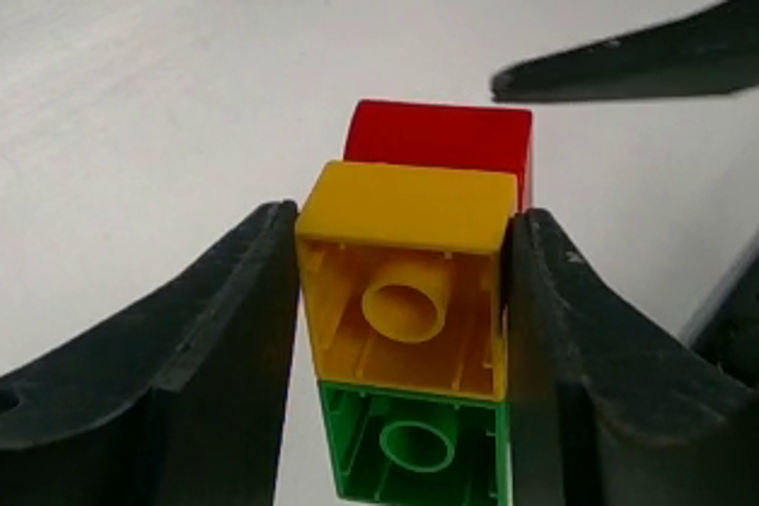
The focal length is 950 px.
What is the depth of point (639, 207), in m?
0.585
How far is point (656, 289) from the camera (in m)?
0.582
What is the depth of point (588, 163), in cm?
56.2
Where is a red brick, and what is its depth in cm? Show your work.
Position in the image: (438, 134)
Edges: (356, 111), (530, 161)
Apparent span = √((530 - 356)² + (161 - 111)²) = 181 px
Actual span ≈ 3.2 cm
Depth = focal length · actual span / apparent span = 950 · 3.2 / 181 = 16.8 cm
